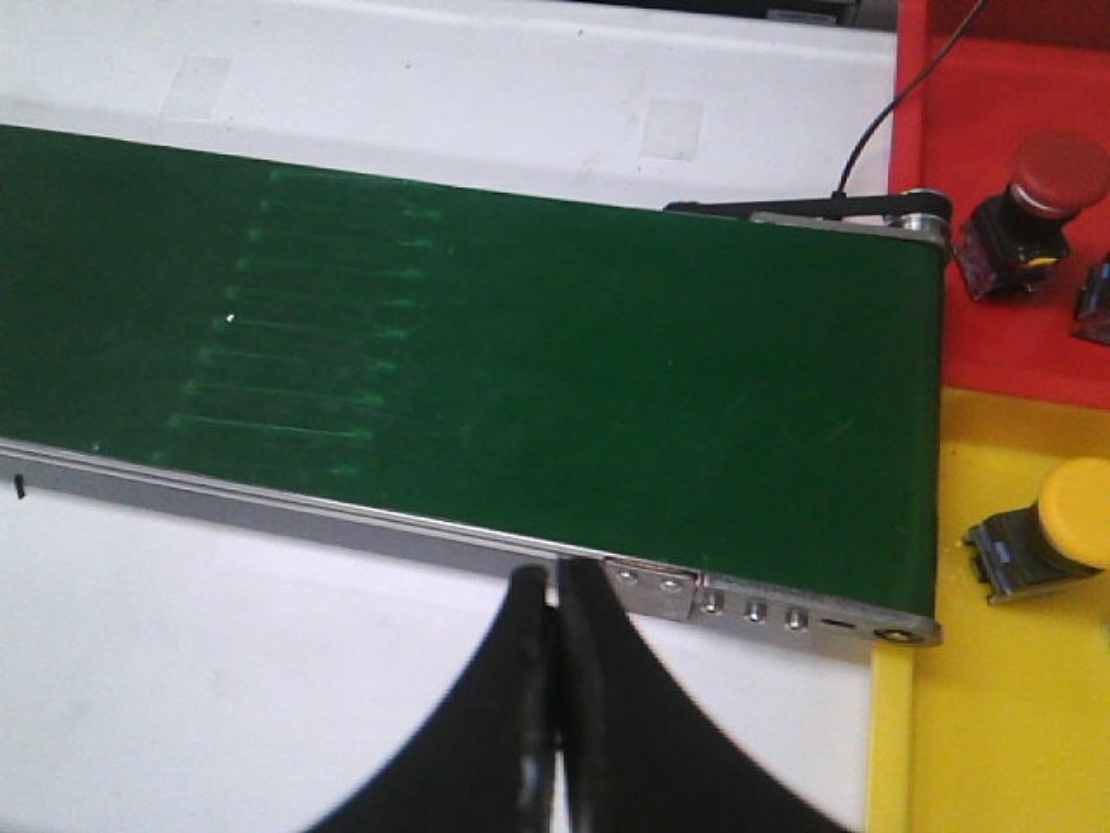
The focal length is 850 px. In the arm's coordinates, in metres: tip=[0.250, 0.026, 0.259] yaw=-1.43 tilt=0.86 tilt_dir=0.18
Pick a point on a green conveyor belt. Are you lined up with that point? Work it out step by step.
Green conveyor belt: at (696, 391)
Where the gripper would land if lowered vertically: (609, 783)
Error right in the picture ≈ 0.041 m
Error up in the picture ≈ 0.127 m
Picture right, in the arm's axes = (cos(yaw), sin(yaw)) = (cos(-1.43), sin(-1.43)) = (0.140, -0.990)
Picture up, in the arm's axes = (-sin(yaw), cos(yaw)) = (0.990, 0.140)
Move = error right · picture right + error up · picture up = 0.041 · (0.140, -0.990) + 0.127 · (0.990, 0.140) = (0.131, -0.023) m
New position = tip + move = (0.250, 0.026) + (0.131, -0.023) = (0.381, 0.003) m
Distance to move = √(0.131² + (-0.023)²) = 0.133 m
Lined up (within 0.02 m)? 0.133 ≥ 0.02, so no
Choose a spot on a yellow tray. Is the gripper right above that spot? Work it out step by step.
Yellow tray: at (992, 719)
Where the gripper would land if lowered vertically: (609, 783)
Error right in the picture ≈ 0.147 m
Error up in the picture ≈ 0.019 m
Picture right, in the arm's axes = (cos(yaw), sin(yaw)) = (cos(-1.43), sin(-1.43)) = (0.140, -0.990)
Picture up, in the arm's axes = (-sin(yaw), cos(yaw)) = (0.990, 0.140)
Move = error right · picture right + error up · picture up = 0.147 · (0.140, -0.990) + 0.019 · (0.990, 0.140) = (0.039, -0.143) m
New position = tip + move = (0.250, 0.026) + (0.039, -0.143) = (0.289, -0.117) m
Distance to move = √(0.039² + (-0.143)²) = 0.148 m
Lined up (within 0.02 m)? 0.148 ≥ 0.02, so no
